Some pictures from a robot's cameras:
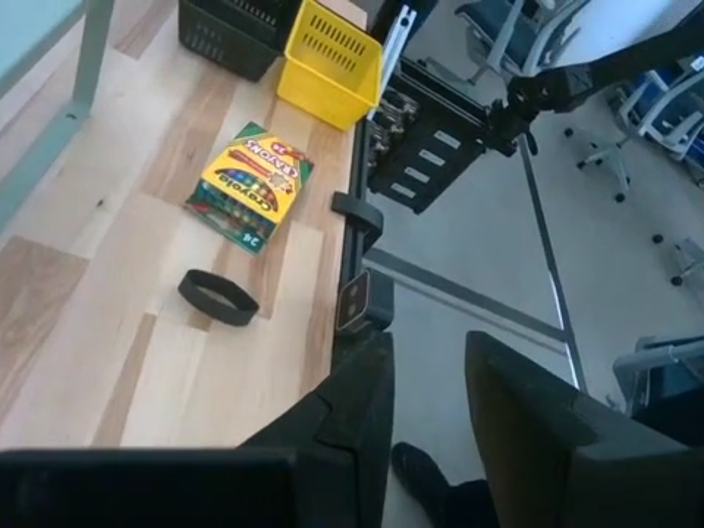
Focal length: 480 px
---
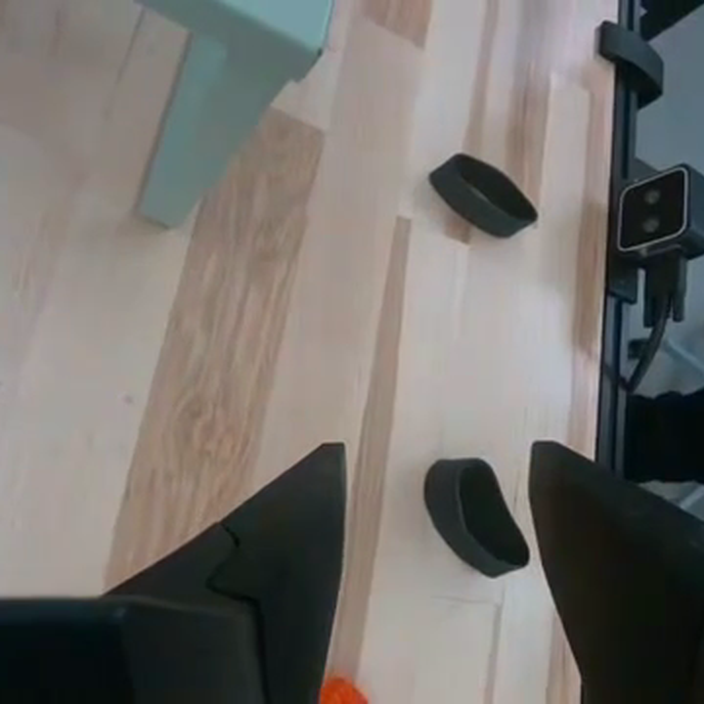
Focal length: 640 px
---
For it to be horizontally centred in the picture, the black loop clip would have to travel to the left.
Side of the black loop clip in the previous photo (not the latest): left.
